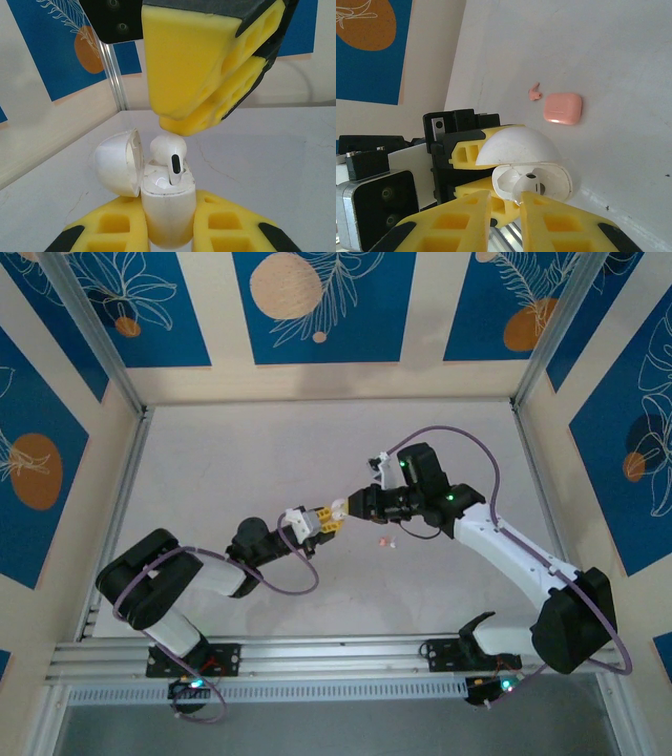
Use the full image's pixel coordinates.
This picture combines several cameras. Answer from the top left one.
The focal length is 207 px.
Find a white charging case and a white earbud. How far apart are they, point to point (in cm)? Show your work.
White charging case: at (168, 212), depth ~ 6.7 cm
White earbud: at (168, 149), depth ~ 7.6 cm
Offset in the image plane ~ 2.0 cm
Depth offset = 7.6 - 6.7 = 0.9 cm
Total distance = sqrt(offset in the image plane**2 + depth offset**2) = sqrt(2.0**2 + 0.9**2) = 2.2 cm
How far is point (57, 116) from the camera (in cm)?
60.8
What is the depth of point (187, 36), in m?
0.066
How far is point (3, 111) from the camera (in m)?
0.487
